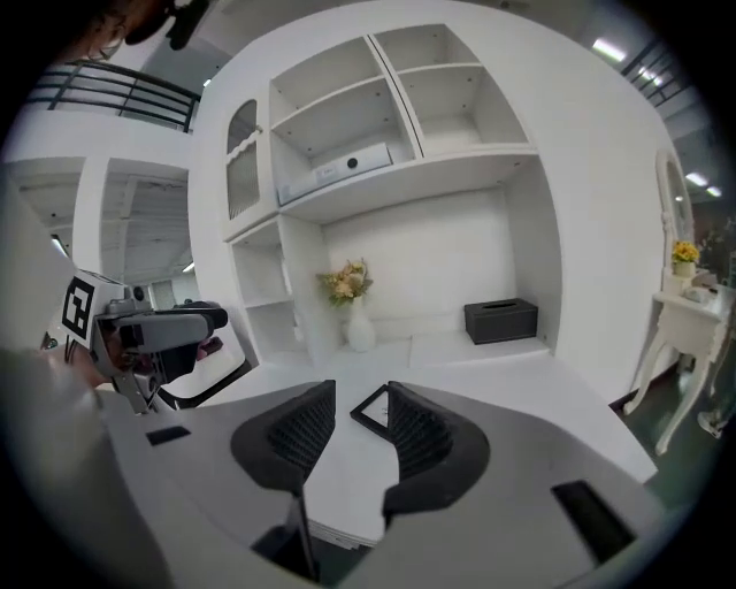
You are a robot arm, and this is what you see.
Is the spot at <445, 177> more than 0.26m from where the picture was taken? yes
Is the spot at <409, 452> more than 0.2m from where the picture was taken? no
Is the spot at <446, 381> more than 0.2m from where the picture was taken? yes
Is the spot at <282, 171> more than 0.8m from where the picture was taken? no
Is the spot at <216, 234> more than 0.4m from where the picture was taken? yes
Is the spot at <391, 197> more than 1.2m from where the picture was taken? no
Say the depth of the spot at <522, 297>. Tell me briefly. From the lens, the spot at <522, 297> is about 0.455m away.
